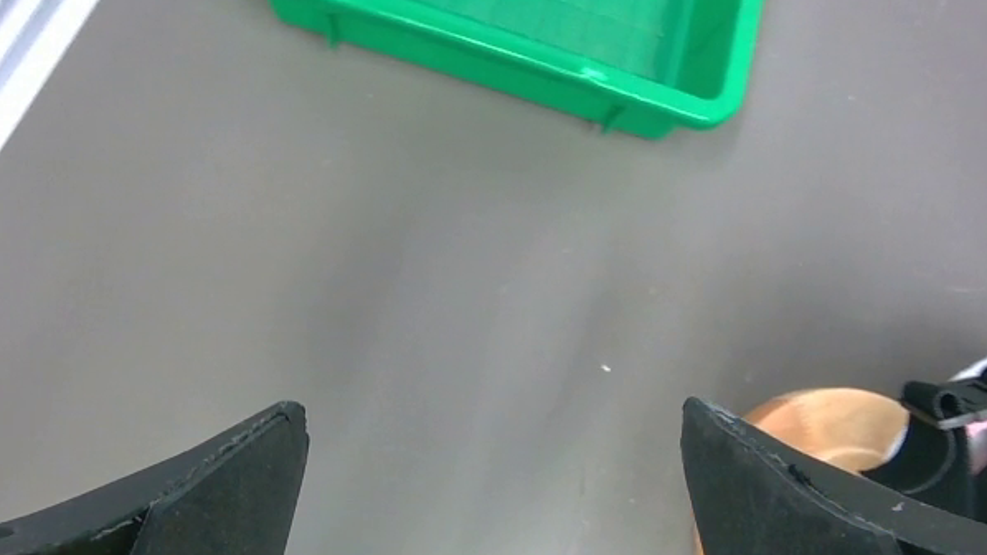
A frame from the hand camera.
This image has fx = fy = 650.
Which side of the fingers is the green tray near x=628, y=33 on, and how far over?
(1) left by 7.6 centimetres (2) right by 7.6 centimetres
(2)
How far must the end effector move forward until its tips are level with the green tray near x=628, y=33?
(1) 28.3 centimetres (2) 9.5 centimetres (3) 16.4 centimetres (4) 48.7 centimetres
(1)
